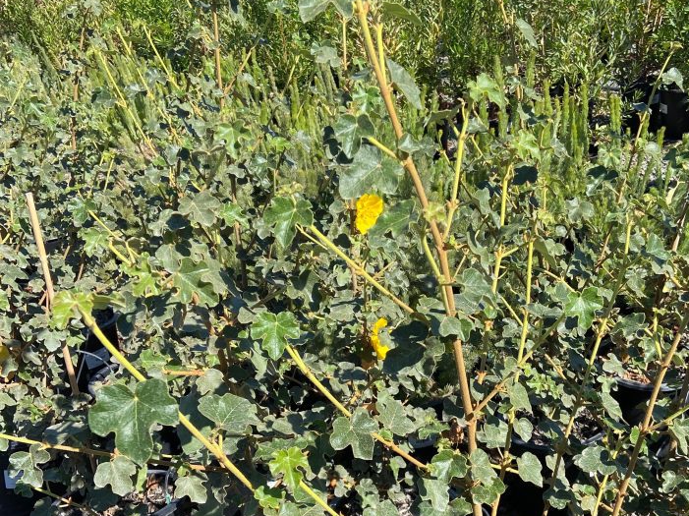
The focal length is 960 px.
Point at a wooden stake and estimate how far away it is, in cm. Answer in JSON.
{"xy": [49, 283], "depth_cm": 148.9}
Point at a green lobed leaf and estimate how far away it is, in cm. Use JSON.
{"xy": [134, 415], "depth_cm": 89.9}
